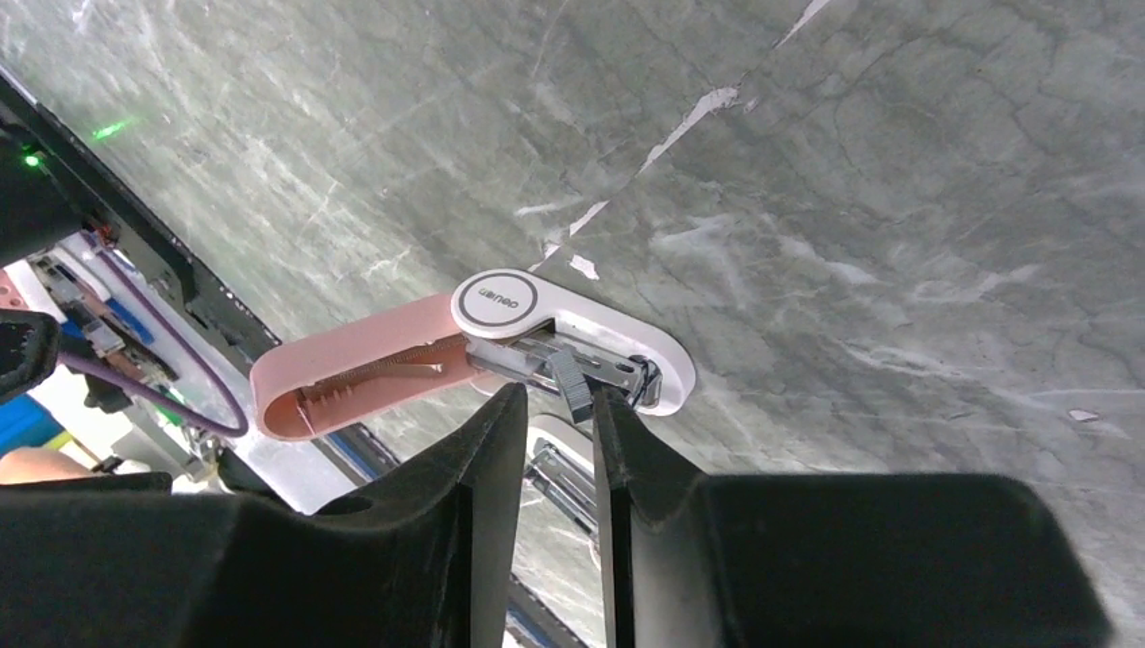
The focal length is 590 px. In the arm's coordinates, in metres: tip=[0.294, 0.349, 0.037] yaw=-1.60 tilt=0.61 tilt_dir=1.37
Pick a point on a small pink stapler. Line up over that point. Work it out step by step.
Small pink stapler: at (515, 327)
Going straight down, the gripper lands at: (565, 389)
Gap right in the image ≈ -0.019 m
Gap up in the image ≈ 0.007 m
Image right, in the arm's axes = (cos(yaw), sin(yaw)) = (cos(-1.60), sin(-1.60)) = (-0.029, -1.000)
Image up, in the arm's axes = (-sin(yaw), cos(yaw)) = (1.000, -0.029)
Move = gap right * image right + gap up * image up = -0.019 * (-0.029, -1.000) + 0.007 * (1.000, -0.029) = (0.008, 0.019) m
New position = tip + move = (0.294, 0.349) + (0.008, 0.019) = (0.302, 0.368) m
Length of the move = sqrt(0.008^2 + 0.019^2) = 0.021 m
Lined up before the move (within 0.02 m)? 0.021 >= 0.02, so no
